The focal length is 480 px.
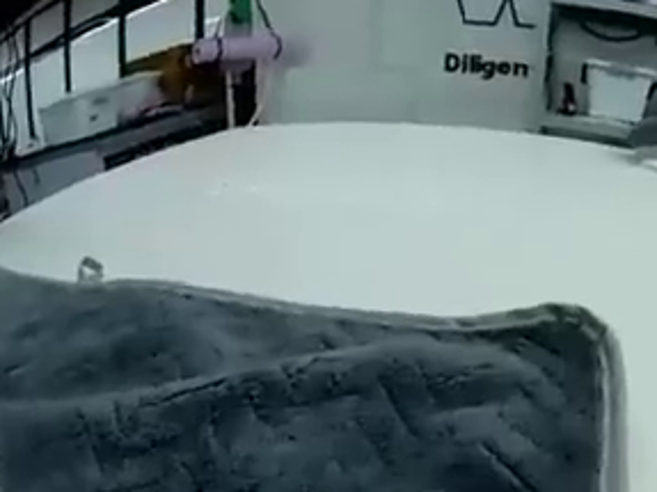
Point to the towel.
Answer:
(282,470)

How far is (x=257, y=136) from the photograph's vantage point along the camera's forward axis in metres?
0.989

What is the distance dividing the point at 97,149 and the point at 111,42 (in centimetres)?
285.5

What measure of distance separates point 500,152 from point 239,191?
385 millimetres

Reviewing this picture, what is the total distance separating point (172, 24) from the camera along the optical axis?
3.830 m

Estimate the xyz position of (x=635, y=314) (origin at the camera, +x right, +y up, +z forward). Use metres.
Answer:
(0.168, -0.033, 0.225)

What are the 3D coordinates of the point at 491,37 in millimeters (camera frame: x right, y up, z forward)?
(765, 1149, 2308)

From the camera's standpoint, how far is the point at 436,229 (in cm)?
37.1

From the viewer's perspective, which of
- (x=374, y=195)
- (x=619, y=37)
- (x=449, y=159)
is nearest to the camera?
(x=374, y=195)

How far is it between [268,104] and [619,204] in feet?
8.396

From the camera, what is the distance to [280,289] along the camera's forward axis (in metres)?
0.295

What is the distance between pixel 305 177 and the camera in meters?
0.577

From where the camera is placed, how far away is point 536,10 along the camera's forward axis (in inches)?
84.73

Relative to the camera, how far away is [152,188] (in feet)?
2.111

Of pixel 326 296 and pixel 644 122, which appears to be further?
pixel 644 122

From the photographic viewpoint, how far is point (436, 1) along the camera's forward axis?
7.754 feet

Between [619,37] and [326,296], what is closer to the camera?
[326,296]

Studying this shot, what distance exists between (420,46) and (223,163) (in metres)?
2.065
